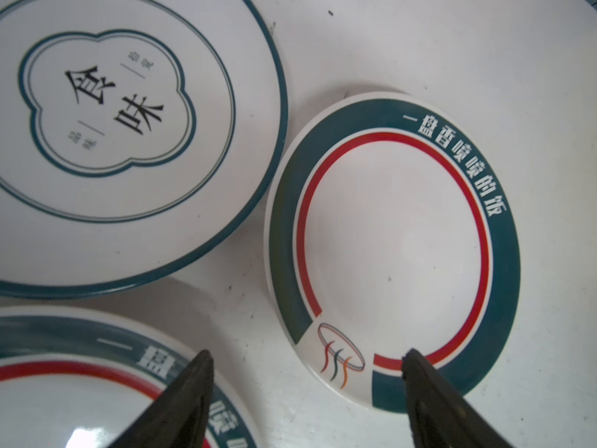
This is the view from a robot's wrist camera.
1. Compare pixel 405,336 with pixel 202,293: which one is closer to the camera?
pixel 202,293
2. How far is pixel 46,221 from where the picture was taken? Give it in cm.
11.9 cm
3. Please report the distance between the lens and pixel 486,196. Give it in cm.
18.1 cm
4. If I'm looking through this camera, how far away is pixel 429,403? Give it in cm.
7.6 cm
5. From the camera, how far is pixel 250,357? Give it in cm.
13.9 cm
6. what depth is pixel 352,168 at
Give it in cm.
16.5 cm
